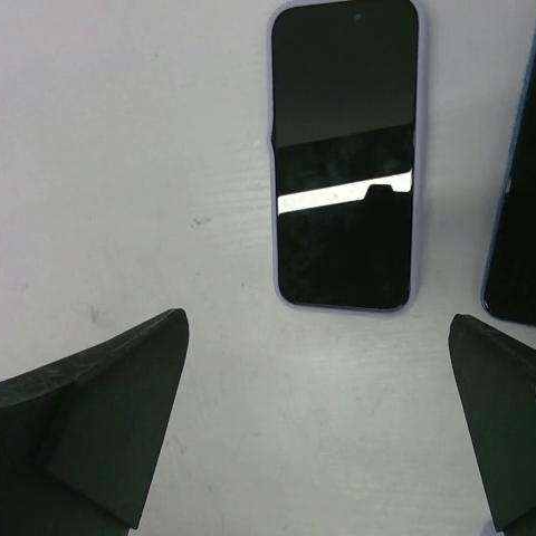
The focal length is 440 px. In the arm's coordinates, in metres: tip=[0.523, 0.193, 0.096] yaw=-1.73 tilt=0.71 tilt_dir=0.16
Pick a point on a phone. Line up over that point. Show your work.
Phone: pixel (345, 58)
Spot straight below the gripper: (361, 273)
Gap right in the image: about -0.008 m
Gap up in the image: about 0.103 m
Image right, in the arm's axes = (cos(yaw), sin(yaw)) = (cos(-1.73), sin(-1.73)) = (-0.159, -0.987)
Image up, in the arm's axes = (-sin(yaw), cos(yaw)) = (0.987, -0.159)
Move = gap right * image right + gap up * image up = -0.008 * (-0.159, -0.987) + 0.103 * (0.987, -0.159) = (0.103, -0.008) m
Target = tip + move = (0.523, 0.193) + (0.103, -0.008) = (0.626, 0.185) m
Length of the move = sqrt(0.103^2 + (-0.008)^2) = 0.103 m
Lined up before moving (within 0.02 m)? 0.103 >= 0.02, so no
